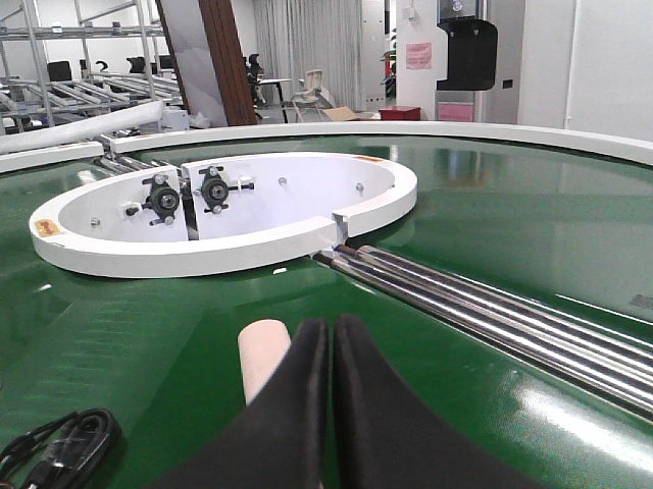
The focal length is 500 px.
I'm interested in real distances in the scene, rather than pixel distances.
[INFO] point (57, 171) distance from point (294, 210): 64.8 centimeters
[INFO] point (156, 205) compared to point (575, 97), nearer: point (156, 205)
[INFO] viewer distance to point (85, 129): 182.7 centimeters
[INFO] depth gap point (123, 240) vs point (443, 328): 49.1 centimeters
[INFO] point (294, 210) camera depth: 115.3 centimeters
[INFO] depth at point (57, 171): 130.9 centimeters
